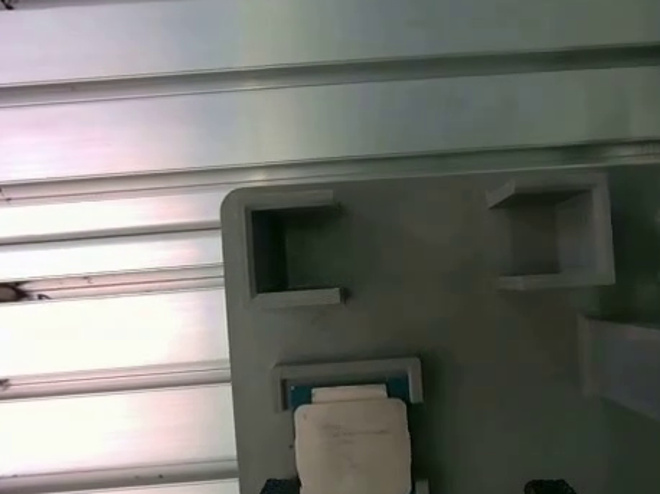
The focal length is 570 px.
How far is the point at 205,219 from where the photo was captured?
0.788 feet

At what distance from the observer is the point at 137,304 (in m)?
0.239

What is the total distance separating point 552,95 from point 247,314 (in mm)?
155

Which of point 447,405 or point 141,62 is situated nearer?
point 447,405

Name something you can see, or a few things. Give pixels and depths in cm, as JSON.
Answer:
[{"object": "grey plastic holder tray", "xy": [467, 342], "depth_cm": 22.4}, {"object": "cpu", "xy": [352, 454], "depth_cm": 21.0}]

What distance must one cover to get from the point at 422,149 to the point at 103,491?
19.3 cm

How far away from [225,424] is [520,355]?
0.405ft

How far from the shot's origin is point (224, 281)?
0.234m

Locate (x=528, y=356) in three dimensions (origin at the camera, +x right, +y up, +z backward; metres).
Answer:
(0.080, -0.044, -0.222)

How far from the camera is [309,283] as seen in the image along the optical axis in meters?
0.230

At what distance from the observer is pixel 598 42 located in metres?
0.233

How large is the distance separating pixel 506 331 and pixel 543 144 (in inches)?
3.13

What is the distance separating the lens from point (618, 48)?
0.763ft

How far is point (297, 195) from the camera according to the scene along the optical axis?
0.196 metres

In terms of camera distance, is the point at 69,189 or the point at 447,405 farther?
the point at 69,189

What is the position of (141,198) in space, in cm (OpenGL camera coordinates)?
(-7.7, 2.0, -24.2)

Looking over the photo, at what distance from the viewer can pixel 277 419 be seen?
0.740 feet
